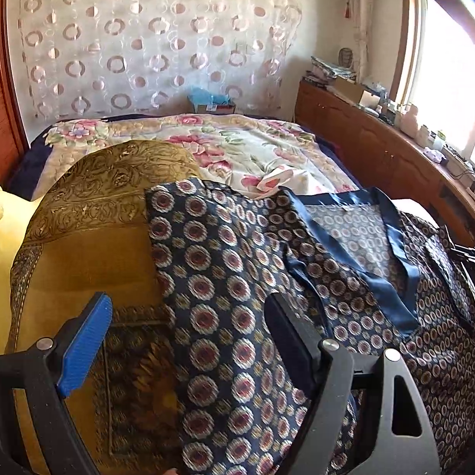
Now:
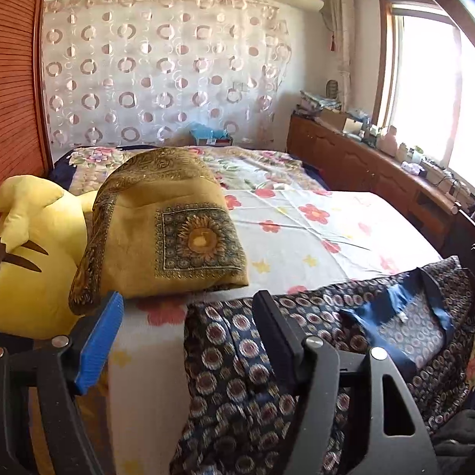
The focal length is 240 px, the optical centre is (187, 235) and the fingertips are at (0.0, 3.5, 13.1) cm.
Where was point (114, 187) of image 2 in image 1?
[37, 233]
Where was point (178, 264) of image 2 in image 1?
[135, 445]
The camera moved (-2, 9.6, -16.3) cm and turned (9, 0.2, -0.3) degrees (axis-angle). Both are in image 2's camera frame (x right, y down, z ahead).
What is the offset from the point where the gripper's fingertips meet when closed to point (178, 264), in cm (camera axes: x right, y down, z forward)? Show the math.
In image 1: (135, 445)
Lens distortion: too large to triangulate
Depth: about 23.2 cm
Right of the camera = (x - centre x) * depth / focal length = (178 - 187) * 23.2 / 240 = -0.9 cm
Down from the camera = (y - centre y) * depth / focal length = (264 - 235) * 23.2 / 240 = 2.8 cm
From the fingertips = (right, down, depth) - fingertips = (-0.9, 2.8, 23.2) - (0.0, 3.5, 13.1) = (-0.9, -0.7, 10.1) cm
Between the fingers? no
